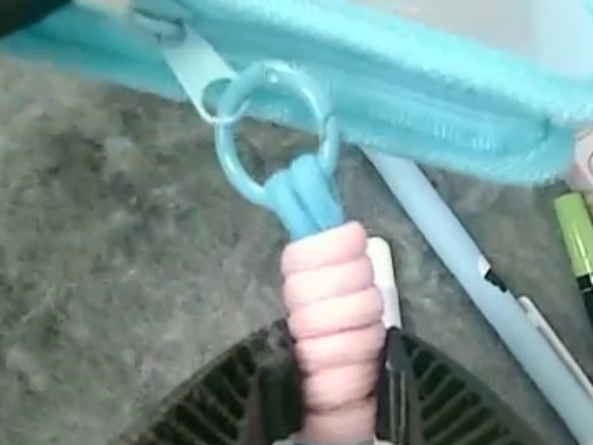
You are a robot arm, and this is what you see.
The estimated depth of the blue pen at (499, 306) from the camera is 0.219 meters.
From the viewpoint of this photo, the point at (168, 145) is 0.238 meters away.
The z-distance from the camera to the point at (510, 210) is 0.234 meters.
